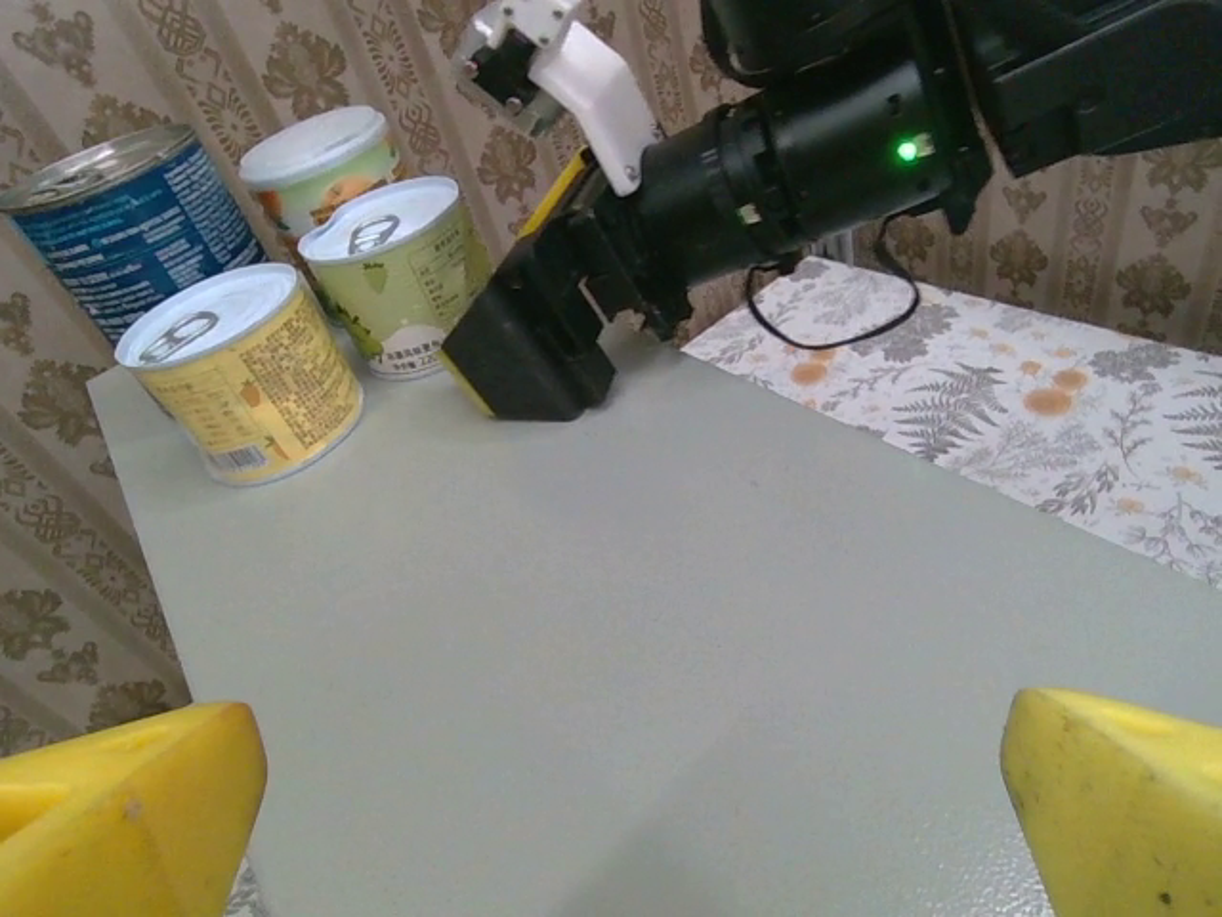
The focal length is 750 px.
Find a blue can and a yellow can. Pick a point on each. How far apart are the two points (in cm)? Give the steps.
Blue can: at (134, 218), depth: about 30.1 cm
Yellow can: at (235, 354), depth: about 27.4 cm
Offset in the image plane: about 8.2 cm
Depth offset = 30.1 - 27.4 = 2.7 cm
Total distance = sqrt(offset in the image plane^2 + depth offset^2) = sqrt(8.2^2 + 2.7^2) = 8.6 cm
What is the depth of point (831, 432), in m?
0.242
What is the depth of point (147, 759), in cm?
7.6
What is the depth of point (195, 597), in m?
0.262
